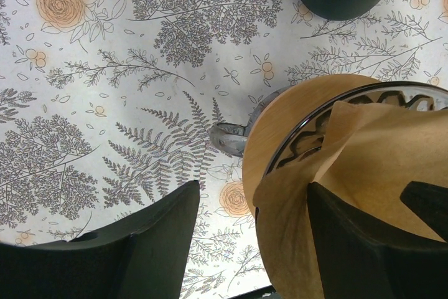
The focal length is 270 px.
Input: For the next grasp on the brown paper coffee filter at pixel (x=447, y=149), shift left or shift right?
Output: right
